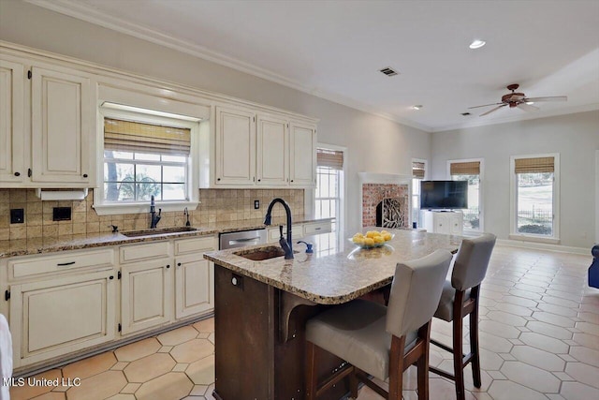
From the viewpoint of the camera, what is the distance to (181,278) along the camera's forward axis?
2.92m

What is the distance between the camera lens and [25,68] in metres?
2.27

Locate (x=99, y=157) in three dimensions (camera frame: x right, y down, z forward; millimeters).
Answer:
(-1894, -399, 2912)

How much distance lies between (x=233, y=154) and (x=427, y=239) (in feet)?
7.41

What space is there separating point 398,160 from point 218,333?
5971 mm

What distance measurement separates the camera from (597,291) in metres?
4.00

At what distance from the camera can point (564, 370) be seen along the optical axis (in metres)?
2.34

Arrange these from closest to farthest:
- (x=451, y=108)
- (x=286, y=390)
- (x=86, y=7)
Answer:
1. (x=286, y=390)
2. (x=86, y=7)
3. (x=451, y=108)

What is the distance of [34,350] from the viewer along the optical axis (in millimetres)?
2184

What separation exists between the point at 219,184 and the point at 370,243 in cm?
197

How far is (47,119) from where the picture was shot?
7.84 feet

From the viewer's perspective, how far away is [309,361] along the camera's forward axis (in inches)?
64.7

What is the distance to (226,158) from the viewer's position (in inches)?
138

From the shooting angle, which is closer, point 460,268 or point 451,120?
point 460,268

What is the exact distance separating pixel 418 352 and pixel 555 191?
6.85 meters

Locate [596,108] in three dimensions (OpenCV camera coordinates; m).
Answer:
(5.70, -1.76, 5.89)

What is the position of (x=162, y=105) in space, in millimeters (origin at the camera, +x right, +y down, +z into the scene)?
(-1331, -918, 2982)

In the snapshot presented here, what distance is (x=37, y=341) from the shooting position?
2195 mm

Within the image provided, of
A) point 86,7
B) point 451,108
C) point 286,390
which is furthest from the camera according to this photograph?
point 451,108

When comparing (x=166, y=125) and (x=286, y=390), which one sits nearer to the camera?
(x=286, y=390)

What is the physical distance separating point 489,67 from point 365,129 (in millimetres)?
2290

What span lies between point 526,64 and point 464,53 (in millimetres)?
1001

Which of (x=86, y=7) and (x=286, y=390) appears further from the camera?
(x=86, y=7)
